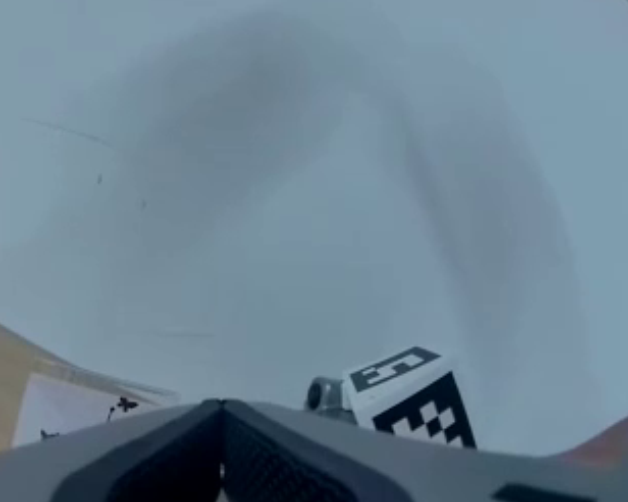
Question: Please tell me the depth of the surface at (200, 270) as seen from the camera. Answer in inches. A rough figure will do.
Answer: 15 in.

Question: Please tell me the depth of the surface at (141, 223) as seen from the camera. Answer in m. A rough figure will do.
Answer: 0.35 m.

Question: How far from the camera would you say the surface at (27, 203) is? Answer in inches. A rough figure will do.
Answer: 12 in.

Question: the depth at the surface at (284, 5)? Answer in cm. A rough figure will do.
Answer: 39 cm.

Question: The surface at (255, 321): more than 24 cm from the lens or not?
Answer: Yes.

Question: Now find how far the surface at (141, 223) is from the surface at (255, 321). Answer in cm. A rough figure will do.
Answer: 20 cm.

